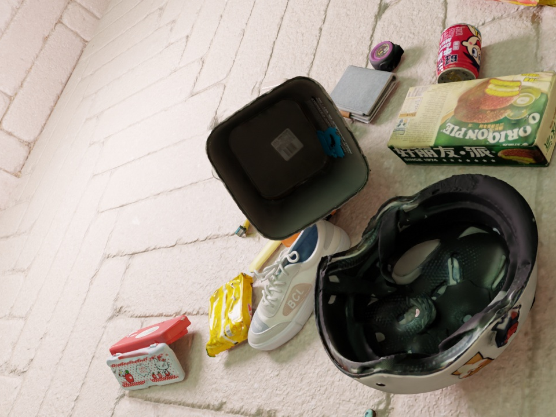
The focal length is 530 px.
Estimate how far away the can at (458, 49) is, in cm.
84.7
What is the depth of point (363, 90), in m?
0.98
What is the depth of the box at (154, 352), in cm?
104.9
